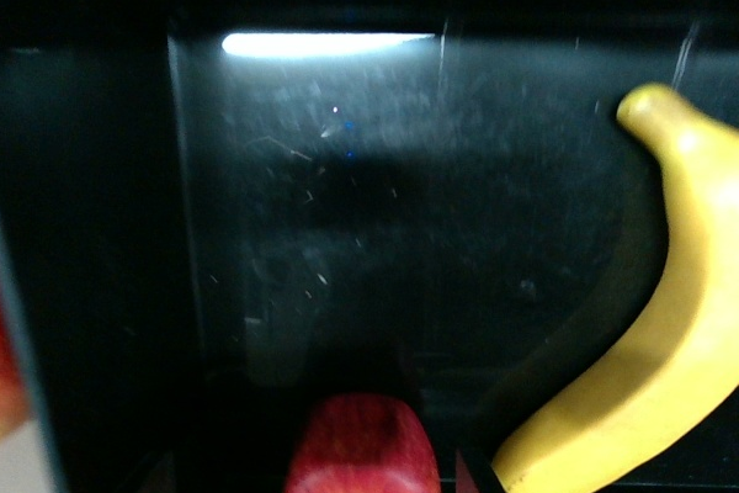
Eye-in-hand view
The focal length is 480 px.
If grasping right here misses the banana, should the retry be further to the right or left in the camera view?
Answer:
right
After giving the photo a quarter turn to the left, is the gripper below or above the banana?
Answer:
below
